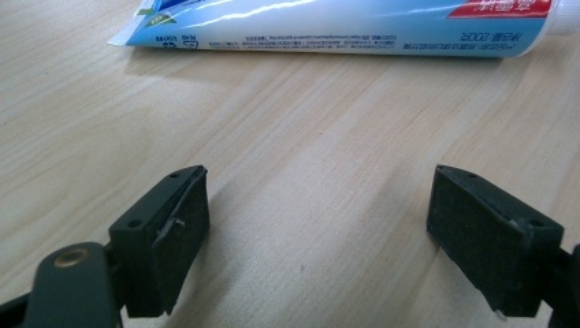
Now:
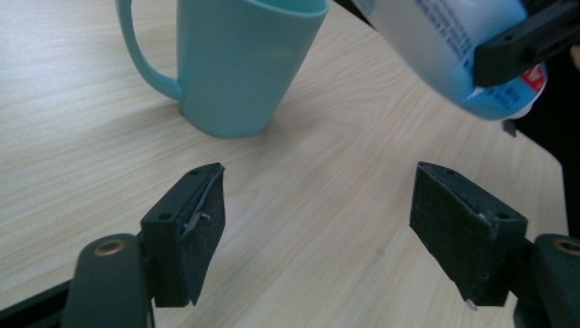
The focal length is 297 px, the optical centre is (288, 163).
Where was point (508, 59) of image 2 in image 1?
moved
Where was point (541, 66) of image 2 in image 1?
moved
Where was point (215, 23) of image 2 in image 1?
out of view
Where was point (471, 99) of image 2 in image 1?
moved
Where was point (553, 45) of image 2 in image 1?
moved
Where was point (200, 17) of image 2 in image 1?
out of view
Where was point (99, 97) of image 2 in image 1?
out of view
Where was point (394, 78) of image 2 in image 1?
out of view
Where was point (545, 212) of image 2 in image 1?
out of view
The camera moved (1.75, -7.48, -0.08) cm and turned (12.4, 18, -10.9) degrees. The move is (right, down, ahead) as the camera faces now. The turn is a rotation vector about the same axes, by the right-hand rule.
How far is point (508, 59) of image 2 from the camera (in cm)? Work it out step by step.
Match in image 1: it moved, so can't triangulate
Depth: about 12.4 cm
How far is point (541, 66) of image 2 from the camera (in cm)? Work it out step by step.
Match in image 1: it moved, so can't triangulate
Depth: about 13.8 cm
